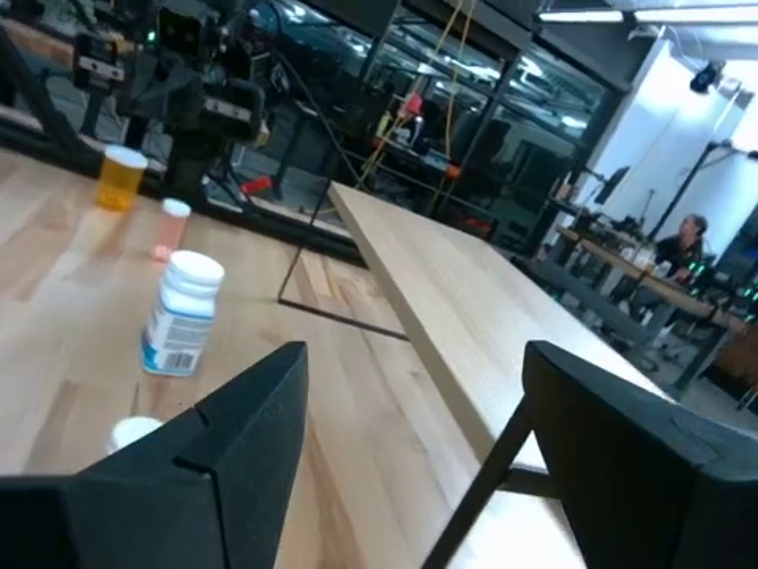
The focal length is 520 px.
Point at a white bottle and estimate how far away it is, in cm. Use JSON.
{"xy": [174, 337], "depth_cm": 36.2}
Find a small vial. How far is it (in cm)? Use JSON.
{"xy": [171, 228], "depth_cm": 53.1}
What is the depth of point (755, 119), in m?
4.105
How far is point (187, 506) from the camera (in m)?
0.051
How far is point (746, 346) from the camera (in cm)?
372.7
